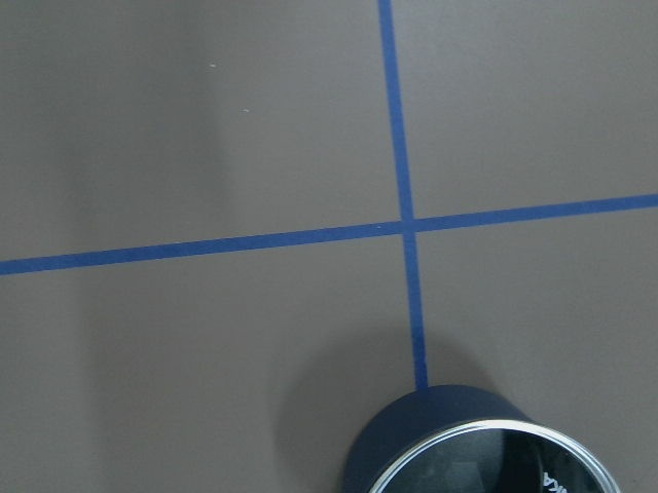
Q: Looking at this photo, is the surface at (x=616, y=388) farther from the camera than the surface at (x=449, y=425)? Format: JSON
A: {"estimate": true}
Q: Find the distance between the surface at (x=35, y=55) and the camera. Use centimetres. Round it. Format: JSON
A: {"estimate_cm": 34}
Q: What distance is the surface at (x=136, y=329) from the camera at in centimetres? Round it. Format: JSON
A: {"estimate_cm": 35}
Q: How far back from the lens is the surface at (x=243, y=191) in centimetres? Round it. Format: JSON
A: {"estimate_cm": 36}
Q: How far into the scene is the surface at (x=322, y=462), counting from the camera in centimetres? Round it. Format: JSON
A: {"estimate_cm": 37}
